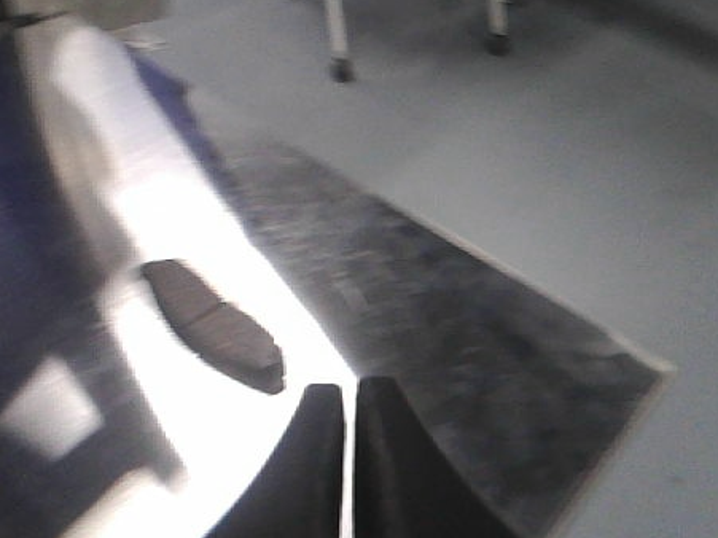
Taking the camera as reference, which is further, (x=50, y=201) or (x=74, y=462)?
(x=50, y=201)

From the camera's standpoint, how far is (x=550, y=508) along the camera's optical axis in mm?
363

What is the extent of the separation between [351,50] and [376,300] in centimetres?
191.6

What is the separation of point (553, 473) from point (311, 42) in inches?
80.66

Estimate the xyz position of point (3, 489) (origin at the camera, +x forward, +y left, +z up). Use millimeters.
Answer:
(344, 153, -95)

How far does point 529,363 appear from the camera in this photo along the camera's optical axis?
0.420m

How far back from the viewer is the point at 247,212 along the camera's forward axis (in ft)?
1.601

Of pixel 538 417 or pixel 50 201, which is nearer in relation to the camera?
pixel 538 417

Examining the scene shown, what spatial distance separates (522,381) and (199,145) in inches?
10.61

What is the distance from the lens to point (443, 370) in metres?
0.411

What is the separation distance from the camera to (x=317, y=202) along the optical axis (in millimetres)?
499

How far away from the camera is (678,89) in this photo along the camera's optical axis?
2180 mm

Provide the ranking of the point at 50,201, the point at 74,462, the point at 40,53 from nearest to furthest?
1. the point at 74,462
2. the point at 50,201
3. the point at 40,53

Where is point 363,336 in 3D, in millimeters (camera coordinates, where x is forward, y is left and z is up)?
(422, -3, -36)

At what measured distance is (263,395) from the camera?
0.389 m

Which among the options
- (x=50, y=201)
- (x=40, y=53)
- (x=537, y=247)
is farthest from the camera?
(x=537, y=247)

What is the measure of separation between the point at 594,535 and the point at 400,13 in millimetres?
1699

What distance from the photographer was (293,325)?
0.424m

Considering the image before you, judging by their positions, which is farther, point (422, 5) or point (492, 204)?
point (422, 5)

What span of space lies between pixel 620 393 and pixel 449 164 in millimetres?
1506

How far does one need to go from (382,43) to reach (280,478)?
2295mm

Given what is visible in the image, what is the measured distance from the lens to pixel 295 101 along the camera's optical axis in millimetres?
2039

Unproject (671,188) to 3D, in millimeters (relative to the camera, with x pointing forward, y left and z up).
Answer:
(1863, -735, 191)
